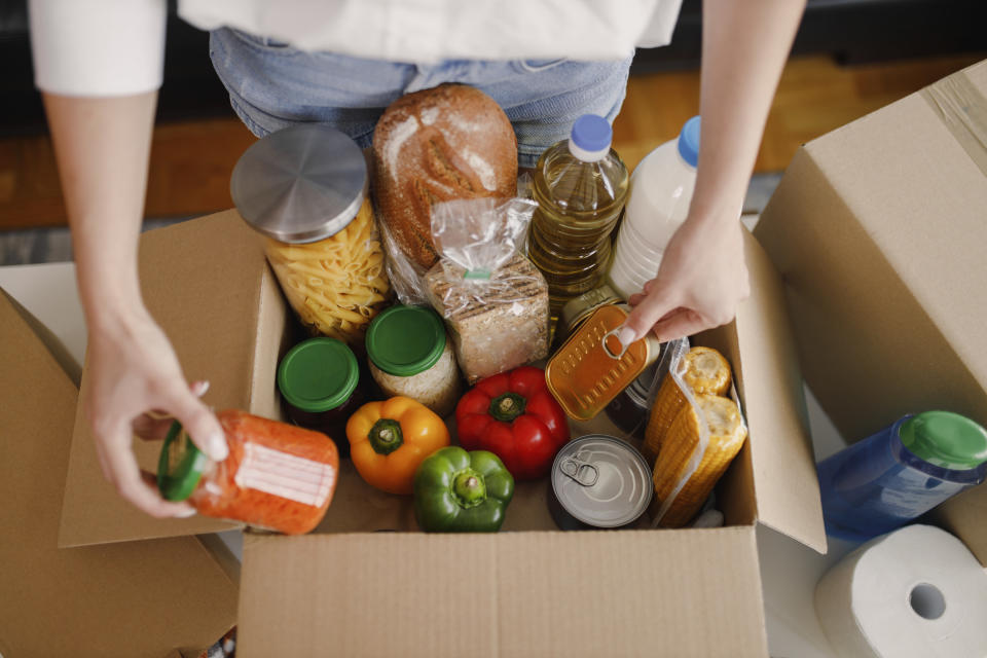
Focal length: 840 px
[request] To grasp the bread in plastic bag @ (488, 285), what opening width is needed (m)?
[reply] About 0.098 m.
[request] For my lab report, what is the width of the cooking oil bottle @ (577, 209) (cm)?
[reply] About 7.1 cm.
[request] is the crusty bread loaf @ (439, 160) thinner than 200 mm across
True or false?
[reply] True.
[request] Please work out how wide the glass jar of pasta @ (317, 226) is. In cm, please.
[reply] About 8.8 cm.
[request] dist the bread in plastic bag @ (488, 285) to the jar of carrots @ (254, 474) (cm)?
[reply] About 25.0 cm.
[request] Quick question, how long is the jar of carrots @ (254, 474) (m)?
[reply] About 0.118 m.
